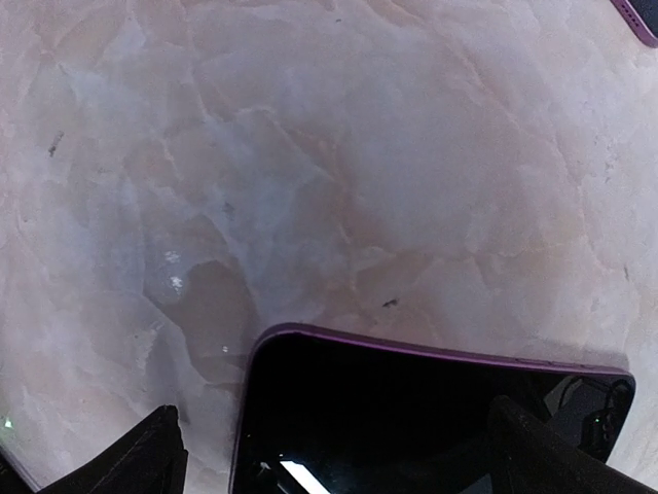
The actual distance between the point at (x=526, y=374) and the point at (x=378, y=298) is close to 0.056 m.
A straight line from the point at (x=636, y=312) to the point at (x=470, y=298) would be 0.080 m long.
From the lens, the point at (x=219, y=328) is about 0.098 m away.
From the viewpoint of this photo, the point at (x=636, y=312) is 0.105 m away.
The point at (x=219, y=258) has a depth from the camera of 0.096 m.
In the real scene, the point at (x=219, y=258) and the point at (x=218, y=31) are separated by 0.065 m, point to point.
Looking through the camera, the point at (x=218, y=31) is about 0.088 m away.
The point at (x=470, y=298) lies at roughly 0.100 m from the camera.
